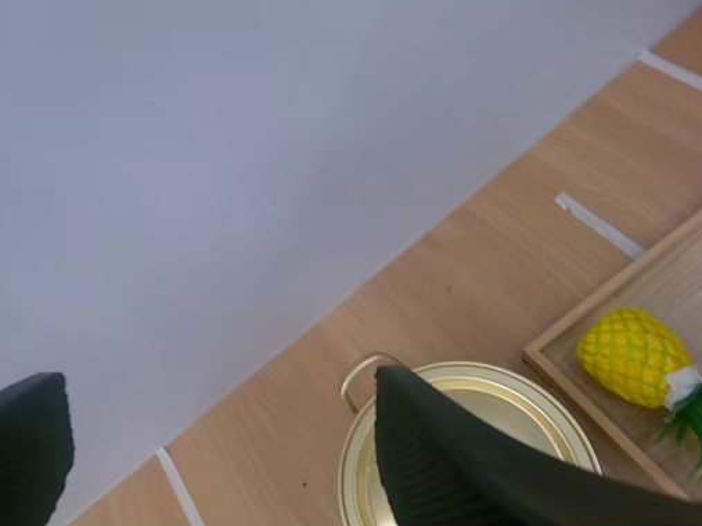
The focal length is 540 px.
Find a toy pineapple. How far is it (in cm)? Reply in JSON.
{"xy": [629, 352], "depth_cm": 35.9}
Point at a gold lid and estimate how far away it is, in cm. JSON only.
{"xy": [503, 397], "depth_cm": 37.3}
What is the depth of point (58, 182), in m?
0.277
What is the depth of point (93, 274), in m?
0.335
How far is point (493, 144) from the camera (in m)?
0.485
